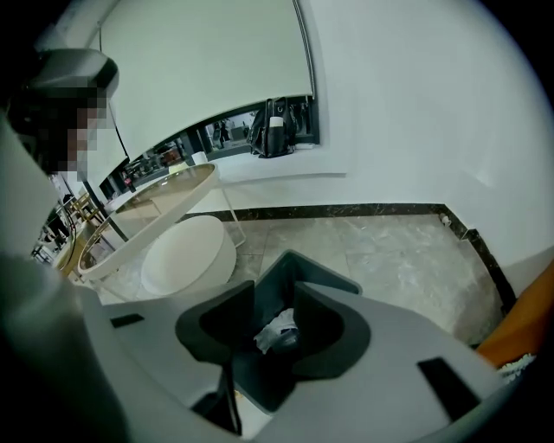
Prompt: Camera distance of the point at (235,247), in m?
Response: 0.712 m

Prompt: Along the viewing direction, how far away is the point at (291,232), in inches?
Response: 29.3 in

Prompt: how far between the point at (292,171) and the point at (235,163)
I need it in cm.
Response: 31.7 cm

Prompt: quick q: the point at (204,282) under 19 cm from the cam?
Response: no

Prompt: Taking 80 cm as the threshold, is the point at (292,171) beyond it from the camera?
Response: no

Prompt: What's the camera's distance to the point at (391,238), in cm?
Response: 57.5 cm

